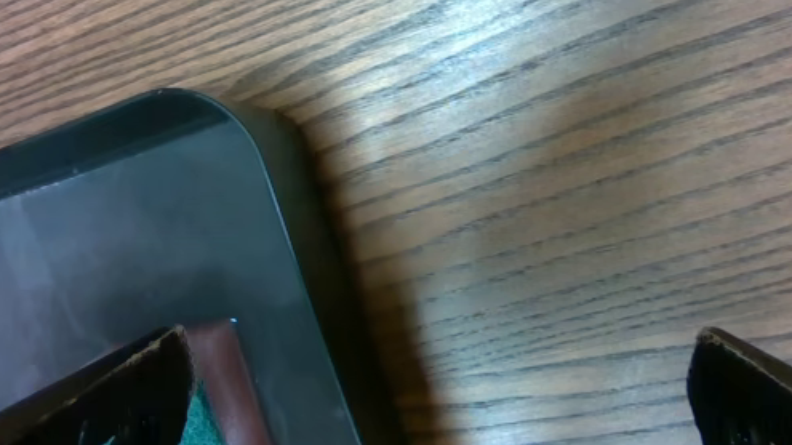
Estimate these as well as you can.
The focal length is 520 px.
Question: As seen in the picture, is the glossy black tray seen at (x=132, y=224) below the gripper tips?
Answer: No.

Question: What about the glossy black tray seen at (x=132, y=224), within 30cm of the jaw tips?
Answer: Yes.

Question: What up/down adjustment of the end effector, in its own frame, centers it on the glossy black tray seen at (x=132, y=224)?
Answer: 2.6cm down.

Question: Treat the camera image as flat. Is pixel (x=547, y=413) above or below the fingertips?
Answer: Below.

